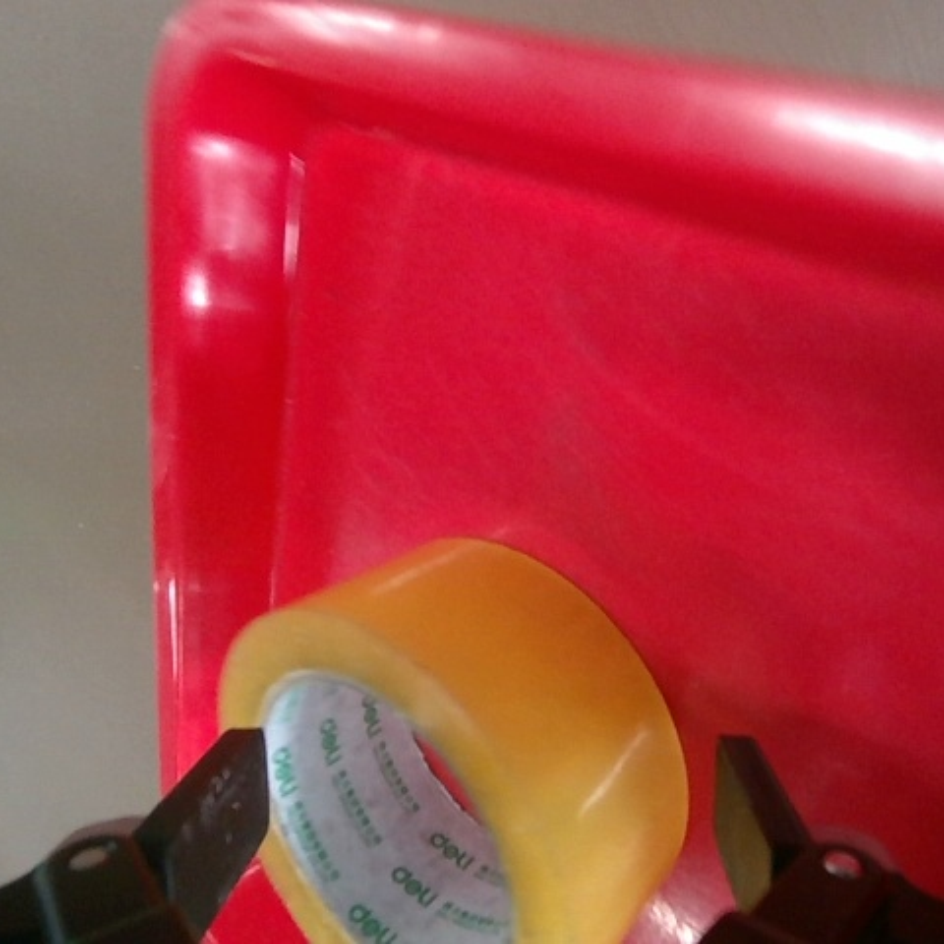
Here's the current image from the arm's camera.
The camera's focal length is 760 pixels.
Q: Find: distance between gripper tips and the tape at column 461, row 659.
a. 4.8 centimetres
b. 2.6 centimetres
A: b.
